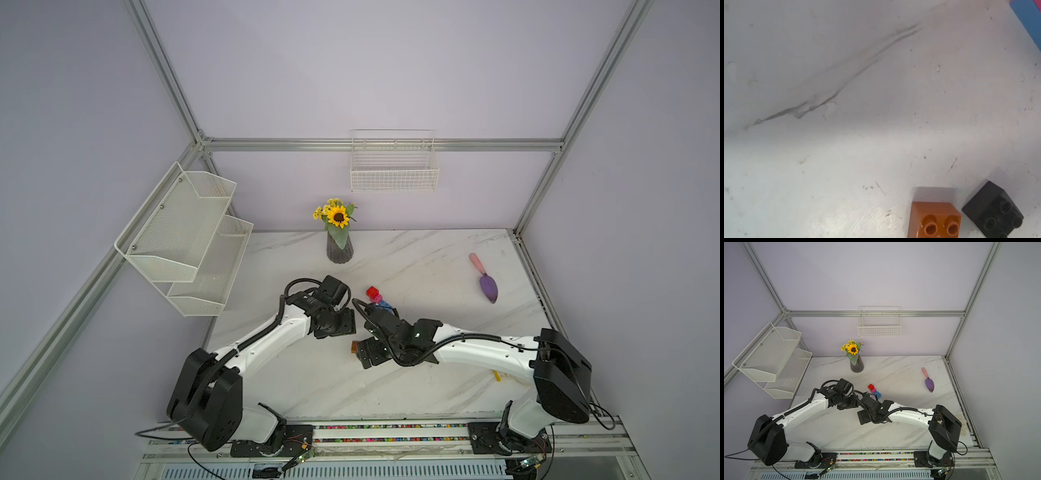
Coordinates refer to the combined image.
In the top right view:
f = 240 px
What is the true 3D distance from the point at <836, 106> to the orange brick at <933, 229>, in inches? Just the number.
3.9

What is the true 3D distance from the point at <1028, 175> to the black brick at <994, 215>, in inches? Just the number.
2.0

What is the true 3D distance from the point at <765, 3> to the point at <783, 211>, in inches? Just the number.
4.6

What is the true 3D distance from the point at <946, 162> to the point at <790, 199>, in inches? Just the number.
4.3

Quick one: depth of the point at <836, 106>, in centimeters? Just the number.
16.2

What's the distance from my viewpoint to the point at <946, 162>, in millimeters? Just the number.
176

